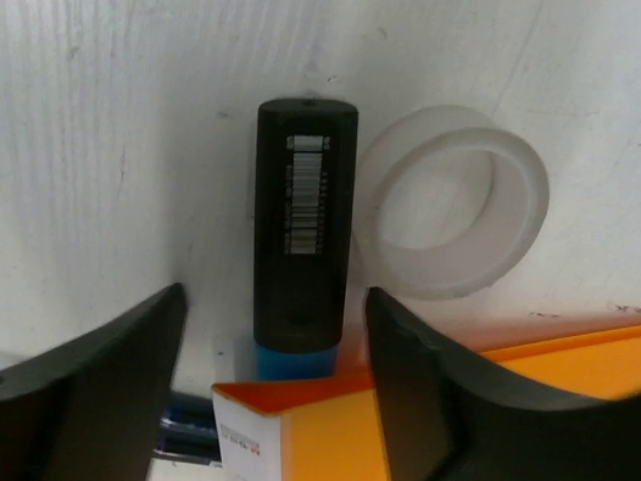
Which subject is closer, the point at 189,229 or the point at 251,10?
the point at 251,10

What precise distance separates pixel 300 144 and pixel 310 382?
78mm

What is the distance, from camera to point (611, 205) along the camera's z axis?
15.3cm

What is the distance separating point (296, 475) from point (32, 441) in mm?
120

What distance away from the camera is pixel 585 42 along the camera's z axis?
12.4 centimetres

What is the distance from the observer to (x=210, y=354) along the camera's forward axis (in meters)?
0.16

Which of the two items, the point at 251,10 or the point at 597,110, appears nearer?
the point at 251,10

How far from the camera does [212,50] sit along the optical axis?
112mm

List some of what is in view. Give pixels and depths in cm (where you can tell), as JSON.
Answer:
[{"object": "orange folder", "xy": [333, 454], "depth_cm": 16.4}, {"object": "clear tape ring", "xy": [450, 199]}, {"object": "dark blue pen", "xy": [182, 436], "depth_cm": 17.4}, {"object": "black marker", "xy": [306, 223], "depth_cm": 12.2}]

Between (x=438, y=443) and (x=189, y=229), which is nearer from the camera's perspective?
(x=438, y=443)

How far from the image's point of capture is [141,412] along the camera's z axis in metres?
0.10

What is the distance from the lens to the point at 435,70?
0.12 m

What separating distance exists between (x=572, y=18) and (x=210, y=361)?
0.15 meters

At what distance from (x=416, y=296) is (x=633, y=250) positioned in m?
0.08

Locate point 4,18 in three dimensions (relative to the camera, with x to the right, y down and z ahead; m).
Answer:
(-0.071, -0.050, 0.102)

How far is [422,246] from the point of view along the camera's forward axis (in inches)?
5.94

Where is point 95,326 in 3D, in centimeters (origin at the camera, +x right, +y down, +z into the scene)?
(-7.3, 2.8, 15.0)

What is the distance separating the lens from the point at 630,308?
7.02 inches
